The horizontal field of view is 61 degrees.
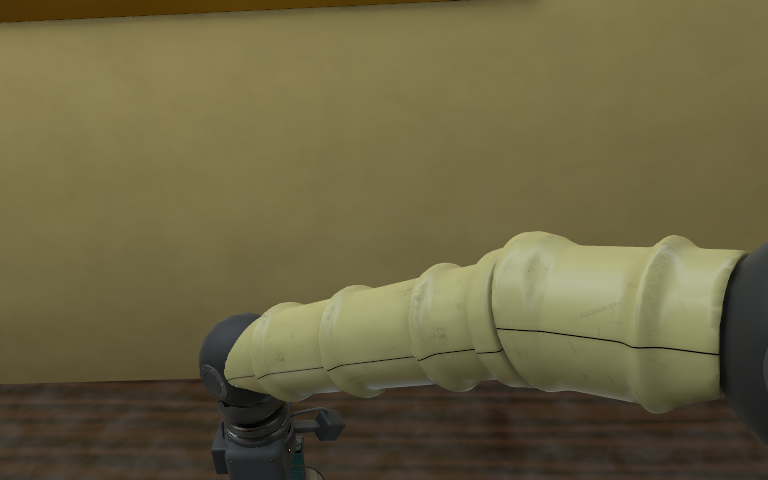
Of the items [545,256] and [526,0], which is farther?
[526,0]

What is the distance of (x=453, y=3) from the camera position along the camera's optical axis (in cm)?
138.1

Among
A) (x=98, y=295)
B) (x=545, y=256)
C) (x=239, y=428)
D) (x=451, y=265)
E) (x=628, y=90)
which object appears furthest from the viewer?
(x=98, y=295)

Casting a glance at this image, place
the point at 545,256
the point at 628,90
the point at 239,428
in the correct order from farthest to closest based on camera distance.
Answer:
the point at 628,90 > the point at 239,428 > the point at 545,256

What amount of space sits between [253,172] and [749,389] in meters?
1.400

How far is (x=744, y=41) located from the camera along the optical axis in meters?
1.410

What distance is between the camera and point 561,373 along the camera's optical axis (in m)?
0.345

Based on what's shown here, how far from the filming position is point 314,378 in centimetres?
49.8

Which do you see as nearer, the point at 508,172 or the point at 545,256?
the point at 545,256

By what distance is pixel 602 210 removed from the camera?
5.270ft

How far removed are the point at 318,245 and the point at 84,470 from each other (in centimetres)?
85.7

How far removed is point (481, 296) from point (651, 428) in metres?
0.678

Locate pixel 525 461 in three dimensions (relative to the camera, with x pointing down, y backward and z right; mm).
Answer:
(298, -878, 190)

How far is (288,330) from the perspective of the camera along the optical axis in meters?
0.515

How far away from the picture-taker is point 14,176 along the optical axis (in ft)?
5.194

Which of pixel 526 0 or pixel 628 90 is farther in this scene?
pixel 628 90

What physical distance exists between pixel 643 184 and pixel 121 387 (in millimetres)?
1227

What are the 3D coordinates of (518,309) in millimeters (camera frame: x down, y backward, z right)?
(37, -348, 72)

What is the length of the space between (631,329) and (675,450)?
68.8 centimetres

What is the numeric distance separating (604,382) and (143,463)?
76.8 cm

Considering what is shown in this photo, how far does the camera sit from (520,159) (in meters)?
1.546

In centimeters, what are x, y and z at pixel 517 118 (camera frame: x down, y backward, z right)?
(-27.9, -149.8, 30.6)

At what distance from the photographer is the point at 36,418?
997 mm
